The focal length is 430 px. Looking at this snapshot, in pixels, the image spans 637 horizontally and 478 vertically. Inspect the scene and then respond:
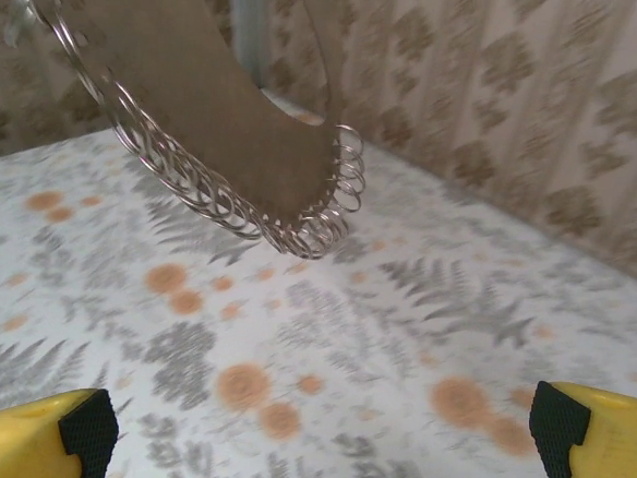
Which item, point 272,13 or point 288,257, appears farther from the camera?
point 272,13

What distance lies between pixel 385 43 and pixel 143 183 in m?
0.398

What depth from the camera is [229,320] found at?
386mm

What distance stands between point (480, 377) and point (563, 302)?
0.468ft

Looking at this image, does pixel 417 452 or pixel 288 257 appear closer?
pixel 417 452

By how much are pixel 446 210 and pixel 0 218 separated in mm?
528

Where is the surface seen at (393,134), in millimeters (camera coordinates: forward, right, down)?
(684, 119, -167)

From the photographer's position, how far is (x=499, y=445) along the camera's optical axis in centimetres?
31.0

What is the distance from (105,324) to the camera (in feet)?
1.225

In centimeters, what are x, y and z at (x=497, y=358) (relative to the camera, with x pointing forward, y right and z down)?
(37.0, 15.7, 10.5)

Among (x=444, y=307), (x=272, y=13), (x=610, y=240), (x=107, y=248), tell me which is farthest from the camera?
(x=272, y=13)

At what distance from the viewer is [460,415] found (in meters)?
0.326

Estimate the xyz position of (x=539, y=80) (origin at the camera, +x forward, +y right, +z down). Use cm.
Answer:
(49.0, 25.5, -18.3)

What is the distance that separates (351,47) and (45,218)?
49.9 centimetres

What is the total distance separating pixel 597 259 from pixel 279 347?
0.384m

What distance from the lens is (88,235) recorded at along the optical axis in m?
0.465

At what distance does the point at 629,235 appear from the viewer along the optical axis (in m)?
0.481

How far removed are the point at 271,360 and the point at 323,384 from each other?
0.048m

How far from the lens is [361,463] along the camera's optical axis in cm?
29.4

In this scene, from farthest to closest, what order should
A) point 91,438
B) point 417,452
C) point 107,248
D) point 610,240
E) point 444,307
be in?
point 610,240, point 107,248, point 444,307, point 417,452, point 91,438

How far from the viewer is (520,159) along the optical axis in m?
0.542

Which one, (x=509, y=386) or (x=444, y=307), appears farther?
(x=444, y=307)

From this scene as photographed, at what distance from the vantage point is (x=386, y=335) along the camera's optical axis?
15.08 inches
